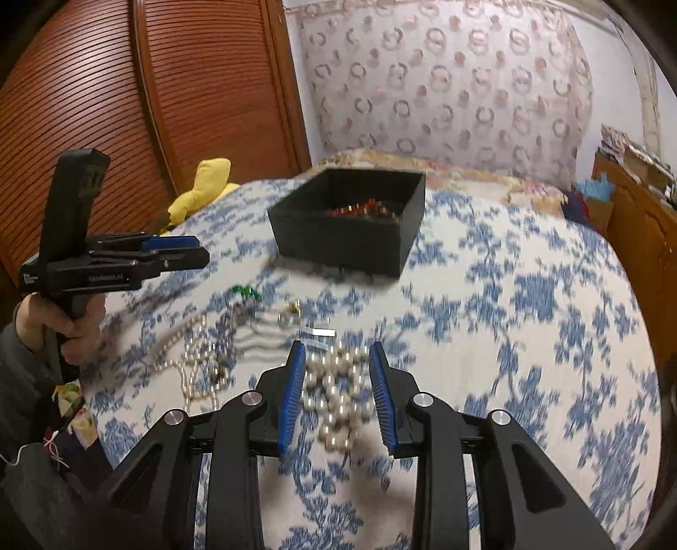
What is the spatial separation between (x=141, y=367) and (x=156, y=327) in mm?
49

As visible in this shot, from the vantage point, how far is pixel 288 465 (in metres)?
0.12

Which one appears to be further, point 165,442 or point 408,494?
point 408,494

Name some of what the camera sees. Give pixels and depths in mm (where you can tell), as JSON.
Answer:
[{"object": "blue-flowered bedspread", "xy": [529, 296], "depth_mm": 184}, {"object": "heaped pearl bracelet", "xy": [337, 394]}]

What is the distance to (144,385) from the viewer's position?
169 millimetres

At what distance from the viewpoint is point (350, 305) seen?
8.29 inches

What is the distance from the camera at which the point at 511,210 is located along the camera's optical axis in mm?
293

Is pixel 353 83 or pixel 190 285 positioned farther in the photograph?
pixel 353 83

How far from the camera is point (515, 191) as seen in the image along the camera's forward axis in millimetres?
947

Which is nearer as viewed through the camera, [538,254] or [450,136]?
[538,254]

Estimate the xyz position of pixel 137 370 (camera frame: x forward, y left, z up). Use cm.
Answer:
(18.1, 18.7, -7.9)

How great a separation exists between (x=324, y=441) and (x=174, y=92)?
1086mm

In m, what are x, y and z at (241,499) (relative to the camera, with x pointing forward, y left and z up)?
(0.040, 0.021, -0.047)

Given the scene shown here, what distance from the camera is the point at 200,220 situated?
15.93 inches

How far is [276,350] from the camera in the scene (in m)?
0.19

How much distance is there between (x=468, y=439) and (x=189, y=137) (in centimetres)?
109.0

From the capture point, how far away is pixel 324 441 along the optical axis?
13.2cm

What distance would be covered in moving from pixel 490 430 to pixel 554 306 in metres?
0.18
